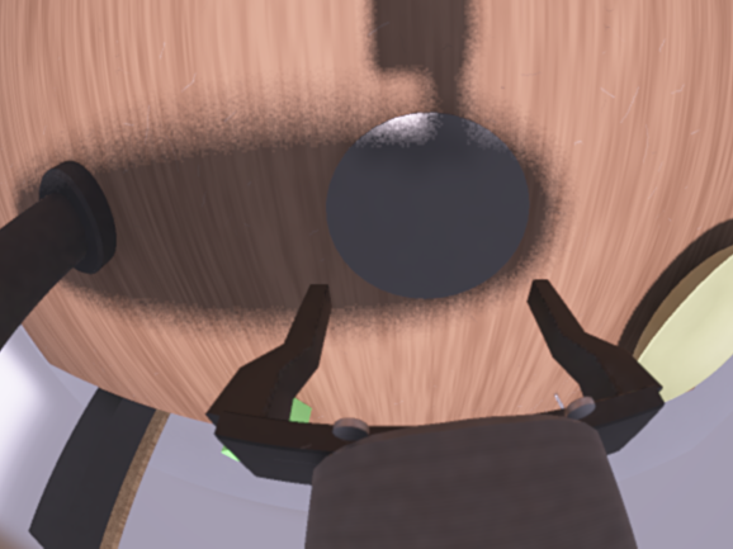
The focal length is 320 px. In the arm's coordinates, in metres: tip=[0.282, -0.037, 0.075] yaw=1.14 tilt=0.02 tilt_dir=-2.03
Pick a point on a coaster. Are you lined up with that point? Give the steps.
Coaster: at (428, 206)
Spot straight below the gripper: (422, 201)
Offset right in the picture ≈ 0.003 m
Offset up in the picture ≈ -0.003 m
Picture right, in the arm's axes = (cos(yaw), sin(yaw)) = (cos(1.14), sin(1.14)) = (0.418, 0.909)
Picture up, in the arm's axes = (-sin(yaw), cos(yaw)) = (-0.909, 0.418)
Move = offset right × picture right + offset up × picture up = 0.003 × (0.418, 0.909) + (-0.003) × (-0.909, 0.418) = (0.004, 0.001) m
New position = tip + move = (0.282, -0.037) + (0.004, 0.001) = (0.286, -0.036) m
Length of the move = √(0.004² + 0.001²) = 0.004 m
Lined up (within 0.02 m)? 0.004 < 0.02, so yes
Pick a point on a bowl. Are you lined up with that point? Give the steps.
Bowl: at (708, 316)
Spot straight below the gripper: (422, 201)
Offset right in the picture ≈ 0.290 m
Offset up in the picture ≈ -0.106 m
Picture right, in the arm's axes = (cos(yaw), sin(yaw)) = (cos(1.14), sin(1.14)) = (0.418, 0.909)
Picture up, in the arm's axes = (-sin(yaw), cos(yaw)) = (-0.909, 0.418)
Move = offset right × picture right + offset up × picture up = 0.290 × (0.418, 0.909) + (-0.106) × (-0.909, 0.418) = (0.218, 0.219) m
New position = tip + move = (0.282, -0.037) + (0.218, 0.219) = (0.500, 0.182) m
Length of the move = √(0.218² + 0.219²) = 0.309 m
Lined up (within 0.02 m)? 0.309 ≥ 0.02, so no
